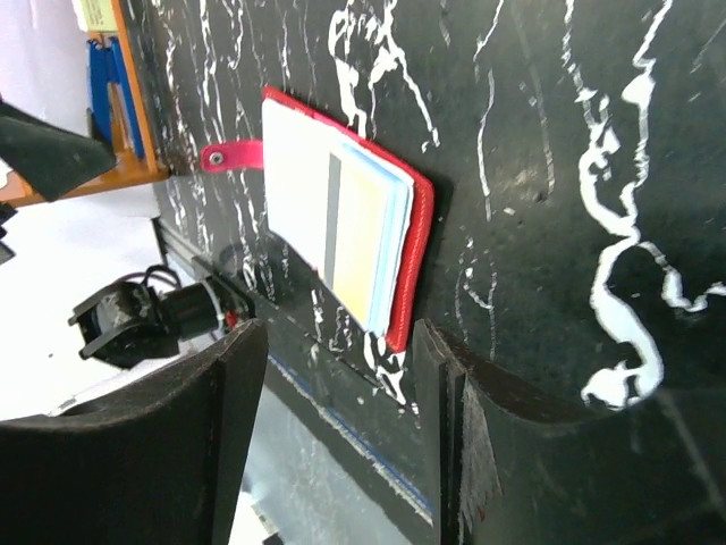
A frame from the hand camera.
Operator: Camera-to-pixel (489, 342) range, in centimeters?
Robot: The camera is 19.7 cm from pixel (489, 342).
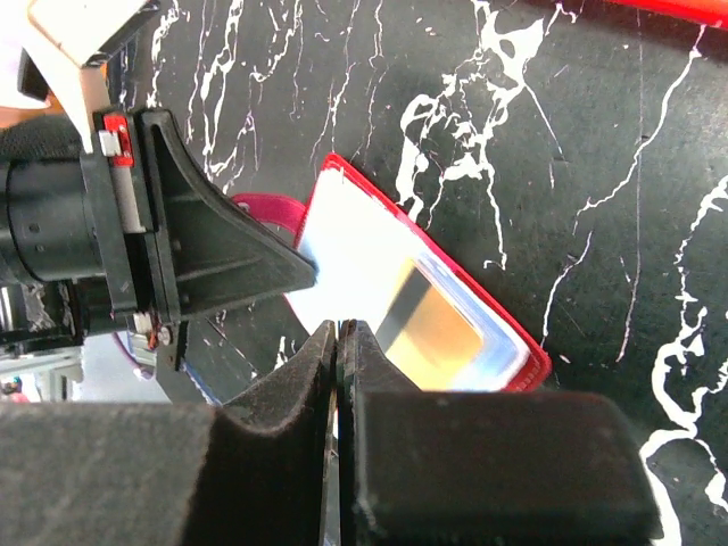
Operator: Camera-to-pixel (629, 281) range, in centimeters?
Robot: The camera is 15.6 cm from pixel (629, 281).
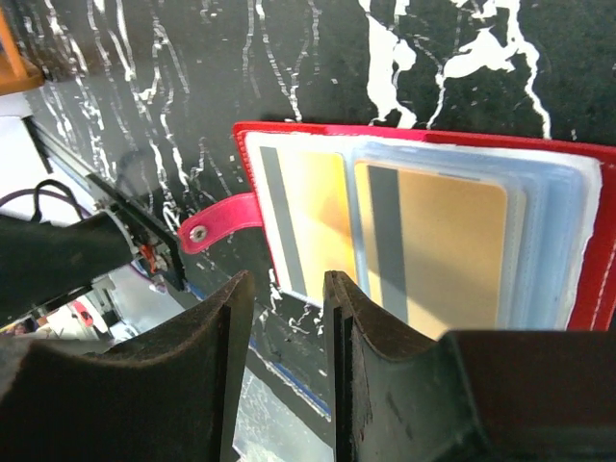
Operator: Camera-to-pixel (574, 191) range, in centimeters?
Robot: The camera is 9.4 cm from pixel (574, 191).
